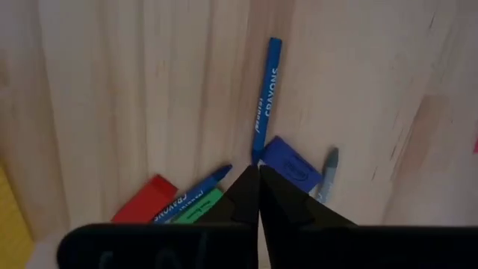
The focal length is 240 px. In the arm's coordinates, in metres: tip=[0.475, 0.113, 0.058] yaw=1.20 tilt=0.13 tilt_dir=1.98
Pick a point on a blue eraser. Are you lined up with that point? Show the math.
Blue eraser: pixel (290, 166)
Going straight down, the gripper lands at: (246, 139)
Offset right in the image: about 0.033 m
Offset up in the image: about -0.021 m
Image right, in the arm's axes = (cos(yaw), sin(yaw)) = (cos(1.20), sin(1.20)) = (0.362, 0.932)
Image up, in the arm's axes = (-sin(yaw), cos(yaw)) = (-0.932, 0.362)
Move = offset right * image right + offset up * image up = 0.033 * (0.362, 0.932) + (-0.021) * (-0.932, 0.362) = (0.032, 0.023) m
Target = tip + move = (0.475, 0.113) + (0.032, 0.023) = (0.507, 0.136) m
Distance to move = sqrt(0.032^2 + 0.023^2) = 0.039 m
Lined up (within 0.02 m)? 0.039 >= 0.02, so no
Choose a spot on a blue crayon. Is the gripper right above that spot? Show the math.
Blue crayon: pixel (267, 89)
Going straight down, the gripper lands at: (246, 139)
Offset right in the image: about 0.012 m
Offset up in the image: about 0.036 m
Image right, in the arm's axes = (cos(yaw), sin(yaw)) = (cos(1.20), sin(1.20)) = (0.362, 0.932)
Image up, in the arm's axes = (-sin(yaw), cos(yaw)) = (-0.932, 0.362)
Move = offset right * image right + offset up * image up = 0.012 * (0.362, 0.932) + 0.036 * (-0.932, 0.362) = (-0.029, 0.024) m
Target = tip + move = (0.475, 0.113) + (-0.029, 0.024) = (0.446, 0.137) m
Distance to move = sqrt((-0.029)^2 + 0.024^2) = 0.038 m
Lined up (within 0.02 m)? 0.038 >= 0.02, so no
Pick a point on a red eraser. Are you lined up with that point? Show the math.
Red eraser: pixel (146, 202)
Going straight down, the gripper lands at: (246, 139)
Offset right in the image: about -0.074 m
Offset up in the image: about -0.043 m
Image right, in the arm's axes = (cos(yaw), sin(yaw)) = (cos(1.20), sin(1.20)) = (0.362, 0.932)
Image up, in the arm's axes = (-sin(yaw), cos(yaw)) = (-0.932, 0.362)
Move = offset right * image right + offset up * image up = -0.074 * (0.362, 0.932) + (-0.043) * (-0.932, 0.362) = (0.013, -0.085) m
Target = tip + move = (0.475, 0.113) + (0.013, -0.085) = (0.488, 0.028) m
Distance to move = sqrt(0.013^2 + (-0.085)^2) = 0.086 m
Lined up (within 0.02 m)? 0.086 >= 0.02, so no
